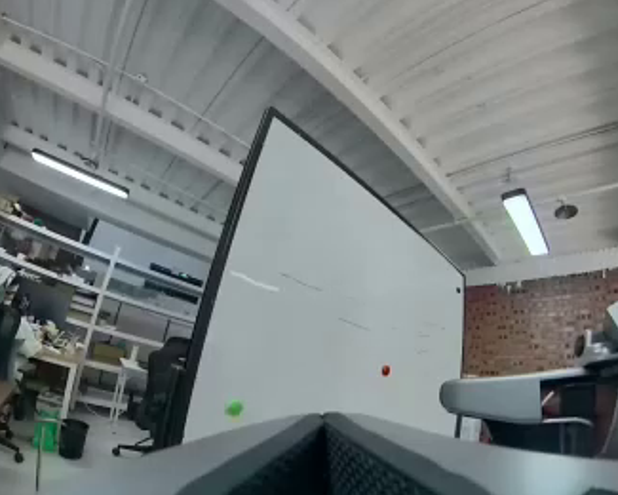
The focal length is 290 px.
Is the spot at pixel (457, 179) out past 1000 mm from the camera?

Yep.

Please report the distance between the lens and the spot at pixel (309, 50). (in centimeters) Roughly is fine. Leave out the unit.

167

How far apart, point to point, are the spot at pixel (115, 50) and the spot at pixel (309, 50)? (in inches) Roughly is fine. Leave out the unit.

59

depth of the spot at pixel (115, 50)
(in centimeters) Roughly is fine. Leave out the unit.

177

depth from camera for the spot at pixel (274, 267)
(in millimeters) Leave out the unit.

629

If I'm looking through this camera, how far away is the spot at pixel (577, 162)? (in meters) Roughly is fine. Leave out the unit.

2.09

